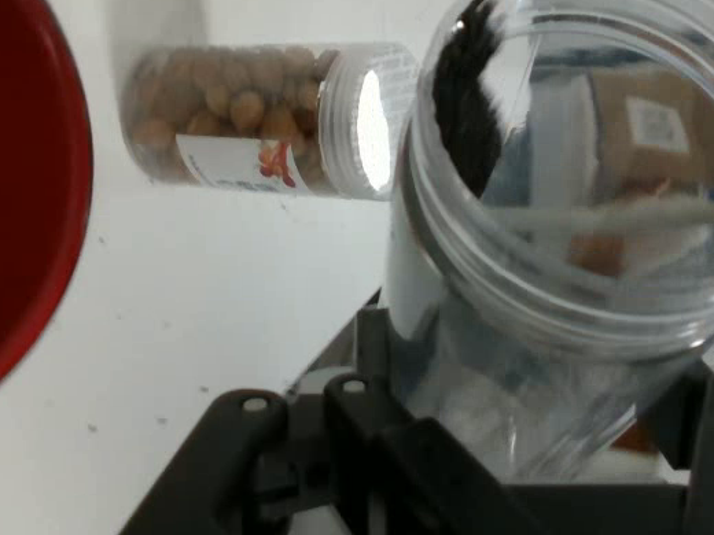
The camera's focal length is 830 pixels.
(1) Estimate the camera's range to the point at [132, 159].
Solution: I'd say 37.8 cm.
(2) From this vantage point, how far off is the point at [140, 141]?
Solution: It's 36.9 cm away.
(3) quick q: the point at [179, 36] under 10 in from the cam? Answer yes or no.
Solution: No
